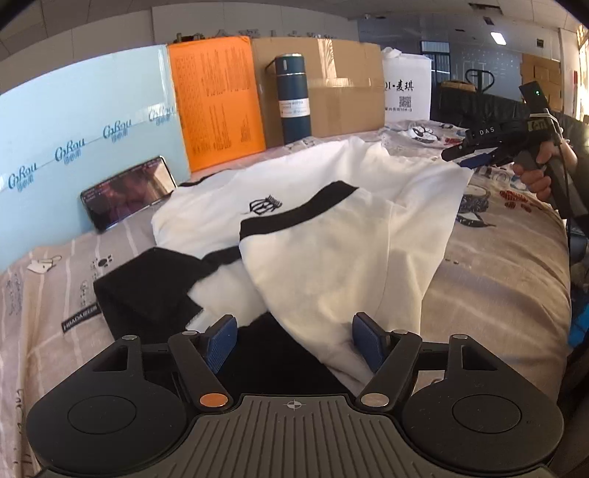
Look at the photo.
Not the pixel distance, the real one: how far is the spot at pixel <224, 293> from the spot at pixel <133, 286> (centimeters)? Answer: That's roughly 7.9cm.
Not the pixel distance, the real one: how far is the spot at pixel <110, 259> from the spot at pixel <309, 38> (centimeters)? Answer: That's roughly 64.6cm.
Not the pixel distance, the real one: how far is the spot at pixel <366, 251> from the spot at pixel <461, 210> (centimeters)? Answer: That's roughly 15.4cm.
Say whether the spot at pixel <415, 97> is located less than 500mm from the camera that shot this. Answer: nope
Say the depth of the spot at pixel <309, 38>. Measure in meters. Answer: It's 0.526m away.
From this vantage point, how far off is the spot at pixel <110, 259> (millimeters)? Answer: Depth: 255mm.
